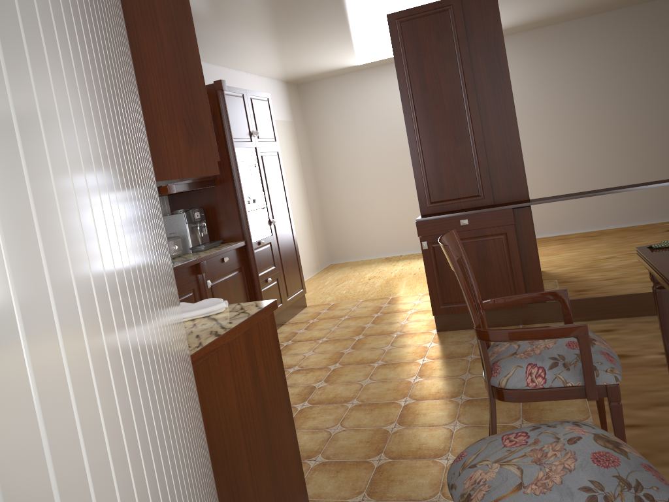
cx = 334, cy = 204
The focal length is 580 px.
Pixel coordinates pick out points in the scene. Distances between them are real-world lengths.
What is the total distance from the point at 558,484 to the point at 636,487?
0.13 metres

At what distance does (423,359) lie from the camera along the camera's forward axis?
3471 mm

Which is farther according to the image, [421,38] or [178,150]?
[421,38]

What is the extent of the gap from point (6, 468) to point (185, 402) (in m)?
0.82

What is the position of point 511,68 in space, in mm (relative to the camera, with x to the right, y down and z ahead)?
(2114, -1632, 6908)

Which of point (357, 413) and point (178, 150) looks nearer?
point (178, 150)

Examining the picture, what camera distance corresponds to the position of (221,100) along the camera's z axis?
4.33 metres

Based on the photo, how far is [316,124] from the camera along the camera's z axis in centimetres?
773

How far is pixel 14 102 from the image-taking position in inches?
10.6

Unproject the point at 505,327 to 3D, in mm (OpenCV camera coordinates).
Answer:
(1123, 808, 3795)

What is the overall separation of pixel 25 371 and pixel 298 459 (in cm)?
189

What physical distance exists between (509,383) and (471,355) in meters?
1.82

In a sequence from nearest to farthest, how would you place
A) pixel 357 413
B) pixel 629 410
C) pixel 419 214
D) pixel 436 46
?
pixel 629 410, pixel 357 413, pixel 436 46, pixel 419 214

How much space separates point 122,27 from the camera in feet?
3.91

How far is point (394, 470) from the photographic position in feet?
7.48

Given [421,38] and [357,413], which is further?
[421,38]

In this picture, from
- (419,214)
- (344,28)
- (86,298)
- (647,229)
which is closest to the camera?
(86,298)

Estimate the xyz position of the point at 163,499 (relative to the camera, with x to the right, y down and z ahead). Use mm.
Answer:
(-148, 255, 500)

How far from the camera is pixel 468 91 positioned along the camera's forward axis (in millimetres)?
3840

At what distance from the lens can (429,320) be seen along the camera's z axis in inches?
168

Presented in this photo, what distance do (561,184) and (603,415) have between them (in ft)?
17.7

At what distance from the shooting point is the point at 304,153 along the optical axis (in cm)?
759

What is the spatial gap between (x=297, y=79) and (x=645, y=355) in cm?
535
